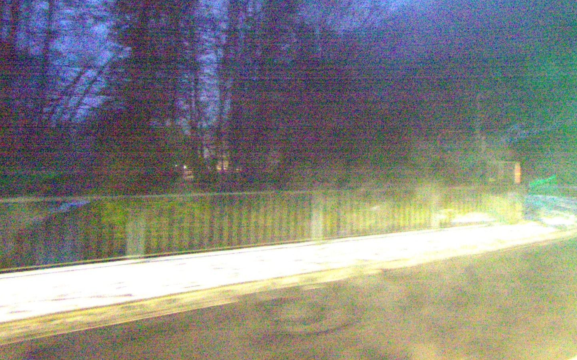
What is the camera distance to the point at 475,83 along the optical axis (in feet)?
90.1

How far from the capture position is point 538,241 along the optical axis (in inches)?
320

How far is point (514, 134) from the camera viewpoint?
54741 mm

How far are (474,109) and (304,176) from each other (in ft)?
54.9

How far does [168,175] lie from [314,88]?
25.6 feet

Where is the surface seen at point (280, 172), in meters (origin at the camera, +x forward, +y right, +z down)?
(16.23, -0.33, -0.32)

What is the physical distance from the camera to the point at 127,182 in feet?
38.3

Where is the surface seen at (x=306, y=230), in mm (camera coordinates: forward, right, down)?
(13555, 622, 1658)

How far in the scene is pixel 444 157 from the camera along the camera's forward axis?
18.9 metres

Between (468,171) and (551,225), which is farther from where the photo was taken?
(468,171)

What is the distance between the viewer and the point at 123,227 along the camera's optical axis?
11.6 metres

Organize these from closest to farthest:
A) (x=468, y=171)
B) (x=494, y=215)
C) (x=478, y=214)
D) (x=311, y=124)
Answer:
(x=494, y=215) < (x=478, y=214) < (x=311, y=124) < (x=468, y=171)

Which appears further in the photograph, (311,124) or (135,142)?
(311,124)

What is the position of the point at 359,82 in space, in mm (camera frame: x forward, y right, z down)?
(16521, 3024, -4049)

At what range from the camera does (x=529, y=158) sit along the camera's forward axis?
51.3 m

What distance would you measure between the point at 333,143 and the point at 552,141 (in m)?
41.0

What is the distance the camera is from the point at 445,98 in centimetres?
1890

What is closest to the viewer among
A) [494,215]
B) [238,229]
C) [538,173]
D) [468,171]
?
[494,215]

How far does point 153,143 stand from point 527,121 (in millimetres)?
56716

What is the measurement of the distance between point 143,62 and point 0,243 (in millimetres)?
19824

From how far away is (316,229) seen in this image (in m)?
13.3

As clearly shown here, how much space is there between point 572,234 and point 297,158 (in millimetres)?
9605
